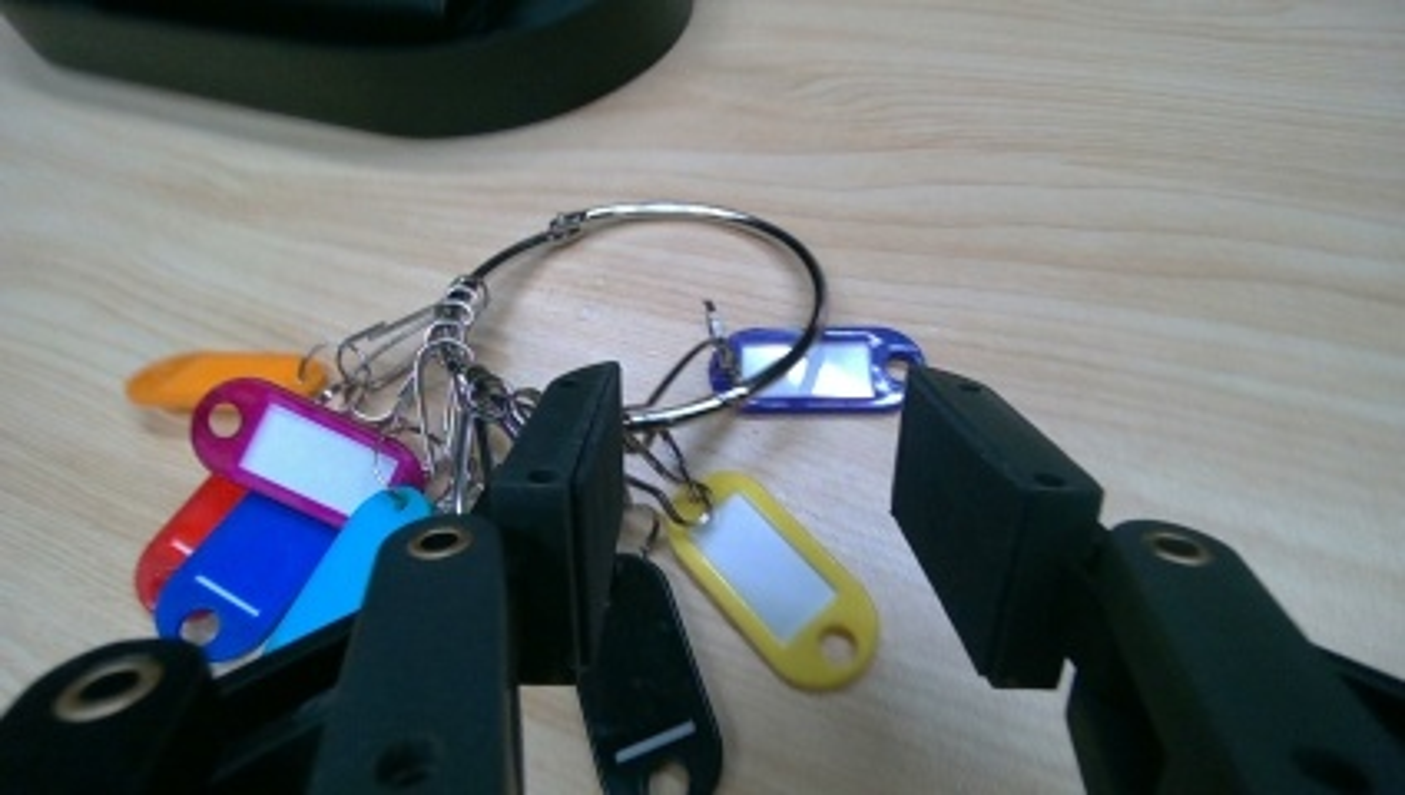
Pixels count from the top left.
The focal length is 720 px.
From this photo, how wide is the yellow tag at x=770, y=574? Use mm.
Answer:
about 22 millimetres
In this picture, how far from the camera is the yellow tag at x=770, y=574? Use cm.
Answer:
about 13.5 centimetres
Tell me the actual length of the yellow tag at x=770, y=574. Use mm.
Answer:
about 40 millimetres
